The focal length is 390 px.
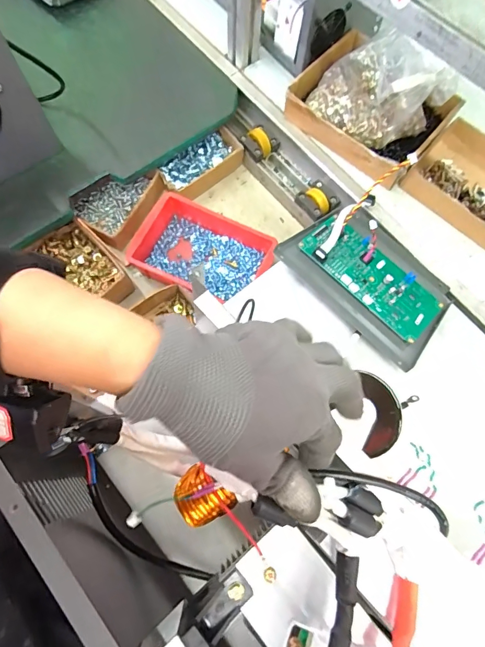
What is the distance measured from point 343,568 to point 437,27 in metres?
0.46

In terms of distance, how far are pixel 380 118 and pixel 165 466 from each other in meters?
0.56

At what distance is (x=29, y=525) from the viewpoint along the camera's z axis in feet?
0.81

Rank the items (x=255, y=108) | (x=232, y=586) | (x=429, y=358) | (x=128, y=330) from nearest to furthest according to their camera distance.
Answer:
1. (x=128, y=330)
2. (x=232, y=586)
3. (x=429, y=358)
4. (x=255, y=108)

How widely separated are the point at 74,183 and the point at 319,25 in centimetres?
44.0

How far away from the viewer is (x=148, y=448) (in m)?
0.39

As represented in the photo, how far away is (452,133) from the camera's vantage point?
619mm

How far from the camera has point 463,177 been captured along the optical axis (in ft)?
2.01

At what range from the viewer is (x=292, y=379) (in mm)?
202

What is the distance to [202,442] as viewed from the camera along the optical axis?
19.1cm

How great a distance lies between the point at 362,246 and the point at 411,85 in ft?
0.75

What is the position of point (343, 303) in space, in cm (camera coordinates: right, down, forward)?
(14.0, -2.8, 53.6)

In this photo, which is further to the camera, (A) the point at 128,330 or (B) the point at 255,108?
(B) the point at 255,108

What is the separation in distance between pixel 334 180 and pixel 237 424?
1.826ft

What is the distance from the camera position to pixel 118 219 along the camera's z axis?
25.88 inches

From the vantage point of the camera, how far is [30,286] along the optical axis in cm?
18.9

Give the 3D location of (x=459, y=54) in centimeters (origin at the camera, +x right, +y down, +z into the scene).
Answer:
(20.0, -24.9, 35.8)

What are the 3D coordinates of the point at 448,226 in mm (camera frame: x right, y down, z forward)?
(313, -149, 592)

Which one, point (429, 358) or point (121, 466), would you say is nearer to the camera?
point (121, 466)

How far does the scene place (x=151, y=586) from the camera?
14.71 inches

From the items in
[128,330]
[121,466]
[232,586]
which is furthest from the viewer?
[121,466]

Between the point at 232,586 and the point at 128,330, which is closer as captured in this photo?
the point at 128,330

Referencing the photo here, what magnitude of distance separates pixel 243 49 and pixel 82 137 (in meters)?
0.31
